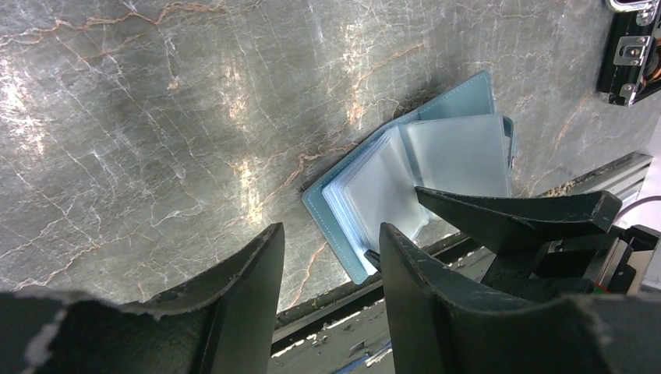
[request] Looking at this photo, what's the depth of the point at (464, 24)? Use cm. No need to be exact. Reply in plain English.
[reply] Measured from the camera, the point at (464, 24) is 24 cm away.
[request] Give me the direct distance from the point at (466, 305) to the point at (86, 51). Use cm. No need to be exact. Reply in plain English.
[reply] The real-world distance between the point at (466, 305) and the point at (86, 51) is approximately 16 cm.
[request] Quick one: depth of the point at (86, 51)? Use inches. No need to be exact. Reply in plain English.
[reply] The point at (86, 51) sits 5 in from the camera.
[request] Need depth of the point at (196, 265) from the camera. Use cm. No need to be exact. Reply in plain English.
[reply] The camera is separated from the point at (196, 265) by 19 cm.
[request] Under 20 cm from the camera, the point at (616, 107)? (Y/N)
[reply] N
